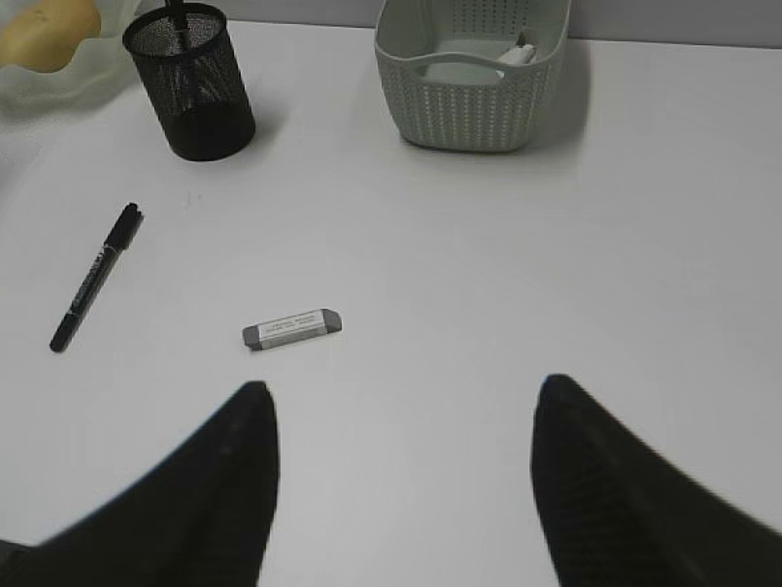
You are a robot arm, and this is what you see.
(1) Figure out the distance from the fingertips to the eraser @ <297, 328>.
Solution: 32.1 centimeters
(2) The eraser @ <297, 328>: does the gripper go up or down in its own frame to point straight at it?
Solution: down
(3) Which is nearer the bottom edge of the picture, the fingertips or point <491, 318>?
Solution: the fingertips
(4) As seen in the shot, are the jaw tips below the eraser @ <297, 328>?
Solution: yes
